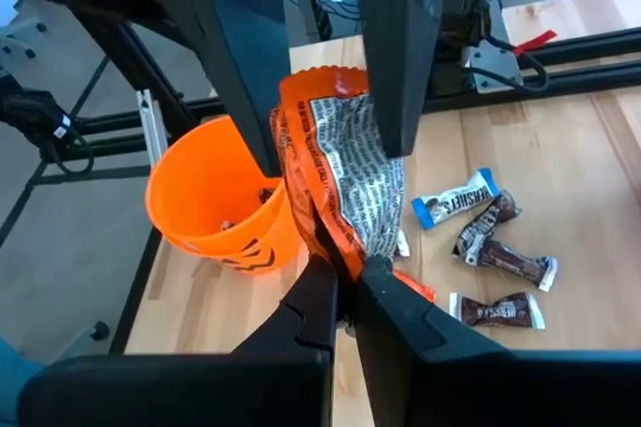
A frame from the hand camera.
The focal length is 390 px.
Query: Say the depth of the orange cup at pixel column 207, row 182.
Result: In camera coordinates, the orange cup at pixel column 207, row 182 has a depth of 436 millimeters.
Query: Please tell me how long the orange candy bag at pixel column 344, row 182 is.
Result: Judging from the image, the orange candy bag at pixel column 344, row 182 is about 50 millimeters long.
Query: will need to grip the orange candy bag at pixel column 344, row 182, how wide is it
Result: The breadth of the orange candy bag at pixel column 344, row 182 is about 28 millimeters.
Query: how far away is the orange candy bag at pixel column 344, row 182 from the orange cup at pixel column 207, row 182
Result: A straight line from the orange cup at pixel column 207, row 182 to the orange candy bag at pixel column 344, row 182 would be 365 millimeters long.
Query: Find the depth of the orange candy bag at pixel column 344, row 182.
Result: From the lens, the orange candy bag at pixel column 344, row 182 is about 96 millimeters away.
